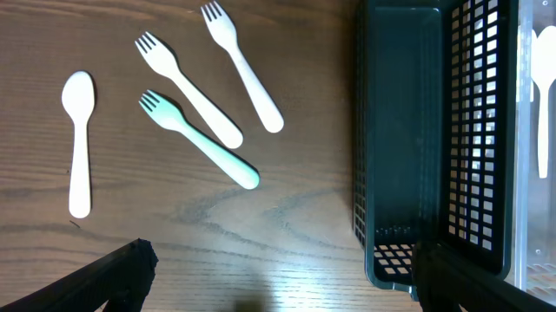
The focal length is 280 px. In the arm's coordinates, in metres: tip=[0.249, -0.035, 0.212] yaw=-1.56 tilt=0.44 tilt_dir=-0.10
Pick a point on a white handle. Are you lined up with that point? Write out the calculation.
White handle: pixel (227, 131)
Going straight down, the gripper lands at: (268, 181)
Gap right in the image ≈ -0.046 m
Gap up in the image ≈ 0.056 m
Image right, in the arm's axes = (cos(yaw), sin(yaw)) = (cos(-1.56), sin(-1.56)) = (0.011, -1.000)
Image up, in the arm's axes = (-sin(yaw), cos(yaw)) = (1.000, 0.011)
Move = gap right × image right + gap up × image up = -0.046 × (0.011, -1.000) + 0.056 × (1.000, 0.011) = (0.055, 0.047) m
Target = tip + move = (0.249, -0.035) + (0.055, 0.047) = (0.304, 0.012) m
Distance to move = √(0.055² + 0.047²) = 0.072 m
Lined up (within 0.02 m)? 0.072 ≥ 0.02, so no
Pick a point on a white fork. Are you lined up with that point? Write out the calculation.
White fork: pixel (159, 57)
Going straight down, the gripper lands at: (268, 181)
Gap right in the image ≈ -0.119 m
Gap up in the image ≈ 0.134 m
Image right, in the arm's axes = (cos(yaw), sin(yaw)) = (cos(-1.56), sin(-1.56)) = (0.011, -1.000)
Image up, in the arm's axes = (-sin(yaw), cos(yaw)) = (1.000, 0.011)
Move = gap right × image right + gap up × image up = -0.119 × (0.011, -1.000) + 0.134 × (1.000, 0.011) = (0.133, 0.120) m
Target = tip + move = (0.249, -0.035) + (0.133, 0.120) = (0.382, 0.085) m
Distance to move = √(0.133² + 0.120²) = 0.179 m
Lined up (within 0.02 m)? 0.179 ≥ 0.02, so no
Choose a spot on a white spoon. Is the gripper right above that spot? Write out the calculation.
White spoon: pixel (78, 94)
Going straight down, the gripper lands at: (268, 181)
Gap right in the image ≈ -0.207 m
Gap up in the image ≈ 0.094 m
Image right, in the arm's axes = (cos(yaw), sin(yaw)) = (cos(-1.56), sin(-1.56)) = (0.011, -1.000)
Image up, in the arm's axes = (-sin(yaw), cos(yaw)) = (1.000, 0.011)
Move = gap right × image right + gap up × image up = -0.207 × (0.011, -1.000) + 0.094 × (1.000, 0.011) = (0.092, 0.208) m
Target = tip + move = (0.249, -0.035) + (0.092, 0.208) = (0.341, 0.173) m
Distance to move = √(0.092² + 0.208²) = 0.227 m
Lined up (within 0.02 m)? 0.227 ≥ 0.02, so no
